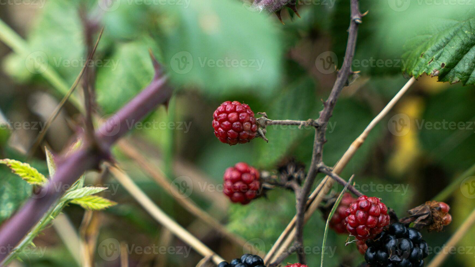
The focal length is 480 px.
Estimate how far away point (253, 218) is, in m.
0.22
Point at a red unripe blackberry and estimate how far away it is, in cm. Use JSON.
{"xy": [366, 217], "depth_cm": 14.5}
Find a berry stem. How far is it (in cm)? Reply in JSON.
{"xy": [294, 123], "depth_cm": 14.9}
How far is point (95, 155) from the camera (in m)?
0.19
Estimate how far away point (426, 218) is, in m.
0.16
